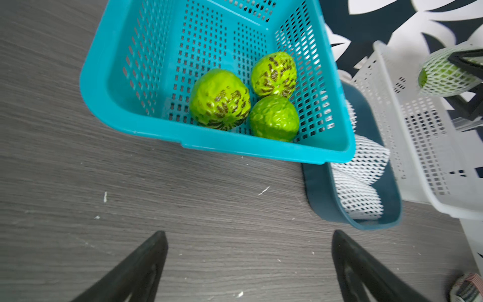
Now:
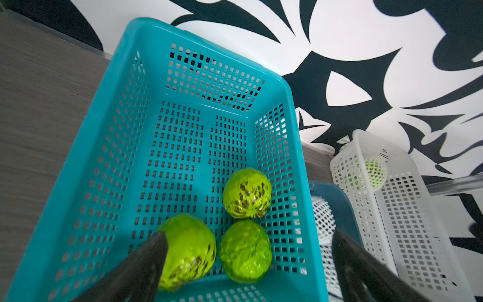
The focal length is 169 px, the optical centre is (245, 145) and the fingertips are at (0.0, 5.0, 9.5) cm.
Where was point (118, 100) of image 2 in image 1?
out of view
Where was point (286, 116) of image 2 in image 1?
[311, 14]
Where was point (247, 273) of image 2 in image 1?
[279, 123]
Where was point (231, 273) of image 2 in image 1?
[263, 131]
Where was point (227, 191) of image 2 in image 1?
[255, 68]
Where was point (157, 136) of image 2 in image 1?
[186, 27]
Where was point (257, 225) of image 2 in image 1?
[285, 98]
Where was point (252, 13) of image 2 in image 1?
out of view
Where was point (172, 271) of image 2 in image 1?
[217, 95]
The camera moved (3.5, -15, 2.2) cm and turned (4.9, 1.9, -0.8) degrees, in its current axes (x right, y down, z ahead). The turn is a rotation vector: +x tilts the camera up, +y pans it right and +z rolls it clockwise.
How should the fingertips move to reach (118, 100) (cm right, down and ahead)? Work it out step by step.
In image 1: out of view, so can't triangulate
Depth: about 18.3 cm
Right of the camera: about -13.9 cm
Down from the camera: about -4.6 cm
Offset = (right, down, depth) - fingertips = (-13.9, -4.6, 18.3) - (0.0, 5.0, 9.5) = (-13.9, -9.6, 8.8) cm
Is that point where the fingertips would close? no
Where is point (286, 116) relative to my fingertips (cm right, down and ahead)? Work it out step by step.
In image 1: (311, 14)
Lens distortion: small
With the camera's turn undone = (311, 14) rotated by (-4.9, -1.9, 0.8) degrees = (303, 38)
Parallax in y = 38 - 116 = -78 px
Pixels from centre = 38 - 145 = -107 px
Depth = (focal length * move down - pixels from centre * move ahead) / parallax = (169 * (-15) - (-107) * 2.2) / (-78) = (-2535 - (-235.4)) / (-78) = -2299.6 / (-78) = 29.5 cm
Right of the camera: about 7.1 cm
Down from the camera: about -4.7 cm
Offset = (right, down, depth) - fingertips = (7.1, -4.7, 29.5) - (0.0, 5.0, 9.5) = (7.1, -9.7, 20.0) cm
Is that point where the fingertips would close? no
